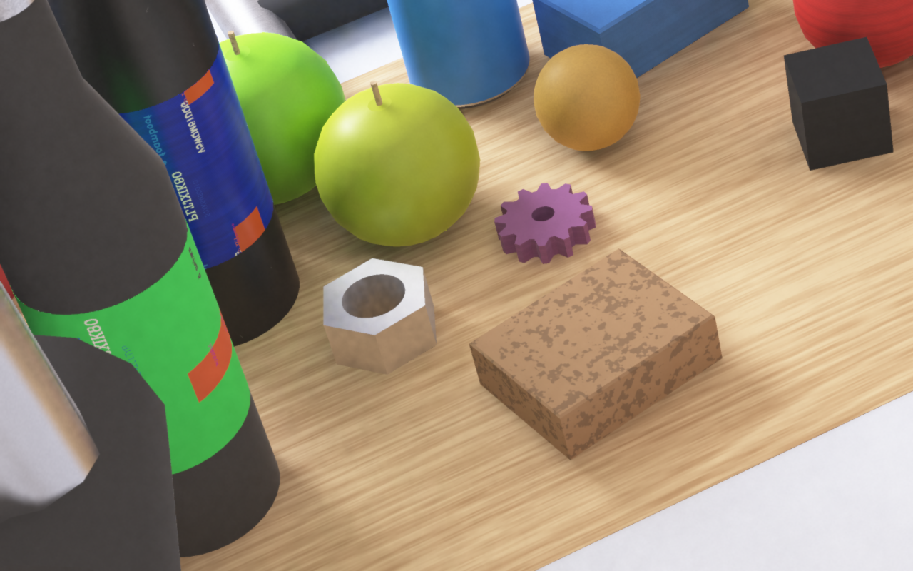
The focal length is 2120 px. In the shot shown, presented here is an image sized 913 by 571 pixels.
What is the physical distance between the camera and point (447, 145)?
80.7cm

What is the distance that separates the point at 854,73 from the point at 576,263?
0.422 feet

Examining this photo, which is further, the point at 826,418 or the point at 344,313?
the point at 344,313

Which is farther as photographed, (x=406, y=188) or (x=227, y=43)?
(x=227, y=43)

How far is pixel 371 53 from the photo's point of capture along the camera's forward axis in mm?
951

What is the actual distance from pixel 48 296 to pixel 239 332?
0.522 ft

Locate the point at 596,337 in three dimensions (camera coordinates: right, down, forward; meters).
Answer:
(0.049, 0.018, 0.744)

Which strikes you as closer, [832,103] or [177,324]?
[177,324]

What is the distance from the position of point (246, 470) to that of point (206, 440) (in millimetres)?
26

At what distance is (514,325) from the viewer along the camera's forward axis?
2.489 feet

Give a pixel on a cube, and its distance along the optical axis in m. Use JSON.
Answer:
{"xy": [839, 103], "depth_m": 0.805}

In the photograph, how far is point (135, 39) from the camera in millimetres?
728

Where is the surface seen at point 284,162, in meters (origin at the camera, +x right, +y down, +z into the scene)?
(-0.068, -0.049, 0.842)

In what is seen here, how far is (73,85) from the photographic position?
2.092ft

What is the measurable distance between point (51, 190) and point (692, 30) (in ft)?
1.150

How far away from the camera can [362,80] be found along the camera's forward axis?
0.936 metres

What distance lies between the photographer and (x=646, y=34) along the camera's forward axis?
0.884m

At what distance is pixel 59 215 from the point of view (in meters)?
0.644

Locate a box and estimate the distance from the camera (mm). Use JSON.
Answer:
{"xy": [595, 352], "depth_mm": 739}
